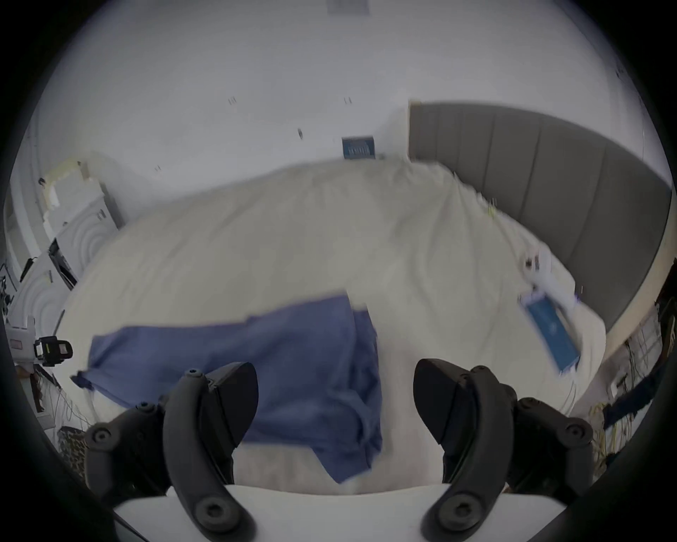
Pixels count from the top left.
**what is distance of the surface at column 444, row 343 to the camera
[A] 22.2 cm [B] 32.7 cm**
[A]

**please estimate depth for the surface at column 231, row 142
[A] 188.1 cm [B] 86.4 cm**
[B]

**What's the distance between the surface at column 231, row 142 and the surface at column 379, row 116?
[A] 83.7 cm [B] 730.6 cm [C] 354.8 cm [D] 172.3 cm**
[A]

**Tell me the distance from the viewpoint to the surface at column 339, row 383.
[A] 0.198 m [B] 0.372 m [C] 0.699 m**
[A]

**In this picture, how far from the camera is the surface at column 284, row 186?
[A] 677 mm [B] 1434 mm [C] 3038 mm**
[A]

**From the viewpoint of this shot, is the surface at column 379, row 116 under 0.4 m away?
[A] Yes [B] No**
[B]

